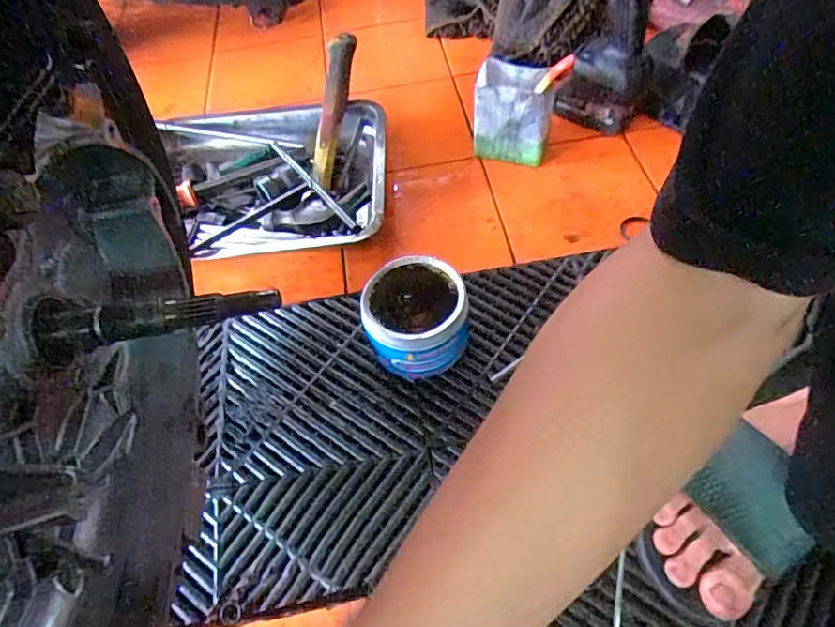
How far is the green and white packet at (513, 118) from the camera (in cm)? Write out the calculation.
Edges: (513, 63), (513, 163)
True span ≈ 12.9 cm
Span in the image = 163 - 63 = 100 px
Focal length ≈ 540 px
Distance = focal length · true span / span in the image = 540 · 12.9 / 100 = 69.7 cm
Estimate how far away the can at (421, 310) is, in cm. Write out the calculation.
Edges: (413, 255), (413, 381)
True span ≈ 12.6 cm
Span in the image = 381 - 255 = 126 px
Distance = focal length · true span / span in the image = 540 · 12.6 / 126 = 54.0 cm
